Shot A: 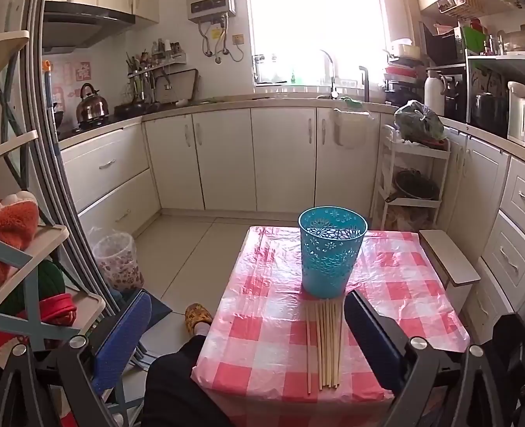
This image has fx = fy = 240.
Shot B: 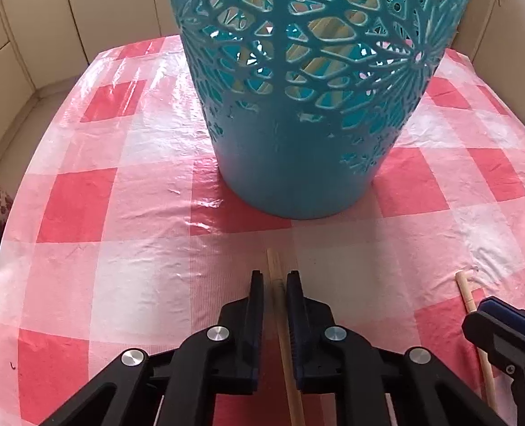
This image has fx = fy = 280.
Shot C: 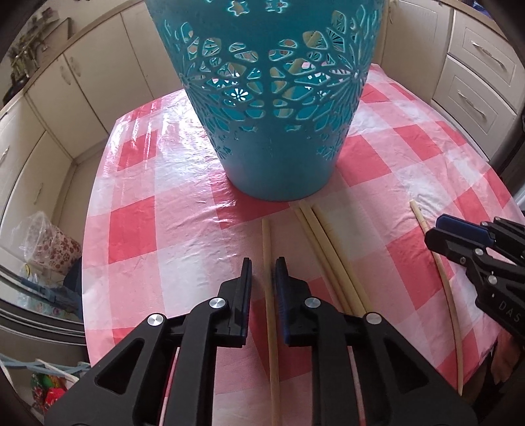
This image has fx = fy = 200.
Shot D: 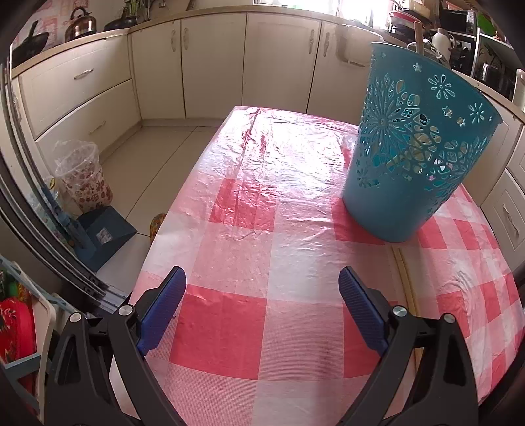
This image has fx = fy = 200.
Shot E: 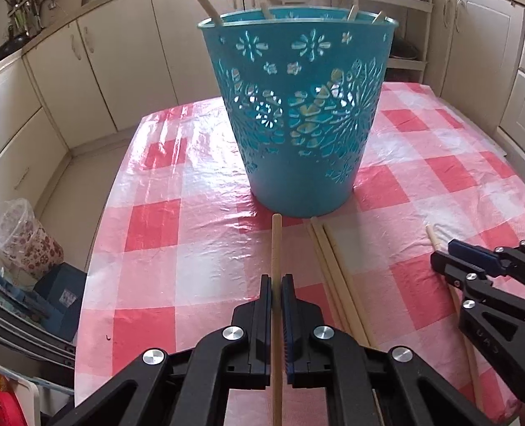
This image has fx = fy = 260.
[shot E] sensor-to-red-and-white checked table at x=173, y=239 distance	8.5 inches
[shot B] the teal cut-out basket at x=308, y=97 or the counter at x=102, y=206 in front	the teal cut-out basket
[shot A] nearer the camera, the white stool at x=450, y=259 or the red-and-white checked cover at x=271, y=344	the red-and-white checked cover
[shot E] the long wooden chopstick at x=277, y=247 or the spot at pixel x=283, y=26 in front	the spot at pixel x=283, y=26
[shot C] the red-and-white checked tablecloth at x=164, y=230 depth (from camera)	5.9 inches
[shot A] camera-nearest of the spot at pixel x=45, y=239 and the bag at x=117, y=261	the spot at pixel x=45, y=239
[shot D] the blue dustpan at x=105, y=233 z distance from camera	23.9 inches
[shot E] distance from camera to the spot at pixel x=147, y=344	6.0 inches
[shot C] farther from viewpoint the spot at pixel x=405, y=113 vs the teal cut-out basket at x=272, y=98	the spot at pixel x=405, y=113
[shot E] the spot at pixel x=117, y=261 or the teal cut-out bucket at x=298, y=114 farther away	the spot at pixel x=117, y=261
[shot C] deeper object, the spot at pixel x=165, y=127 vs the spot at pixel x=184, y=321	the spot at pixel x=165, y=127
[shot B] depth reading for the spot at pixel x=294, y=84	3.0 inches
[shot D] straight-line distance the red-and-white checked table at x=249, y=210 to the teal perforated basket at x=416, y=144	5.7 inches
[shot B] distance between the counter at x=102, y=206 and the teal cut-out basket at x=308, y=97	5.5 inches
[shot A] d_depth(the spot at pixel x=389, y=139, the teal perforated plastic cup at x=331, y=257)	24.6 inches
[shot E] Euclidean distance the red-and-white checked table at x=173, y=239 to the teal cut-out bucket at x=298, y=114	5.8 inches
